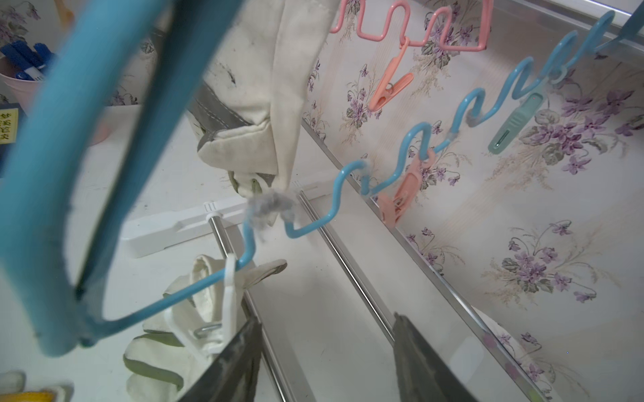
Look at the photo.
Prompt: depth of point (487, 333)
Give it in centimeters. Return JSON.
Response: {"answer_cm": 40.9}

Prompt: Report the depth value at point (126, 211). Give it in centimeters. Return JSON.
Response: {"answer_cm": 6.7}

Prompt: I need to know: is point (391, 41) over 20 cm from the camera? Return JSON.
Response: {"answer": true}

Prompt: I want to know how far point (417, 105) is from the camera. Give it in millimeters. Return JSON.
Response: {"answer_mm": 458}

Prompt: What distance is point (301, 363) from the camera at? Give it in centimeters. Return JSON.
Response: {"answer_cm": 29.9}

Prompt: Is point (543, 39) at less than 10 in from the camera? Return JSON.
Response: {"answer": false}

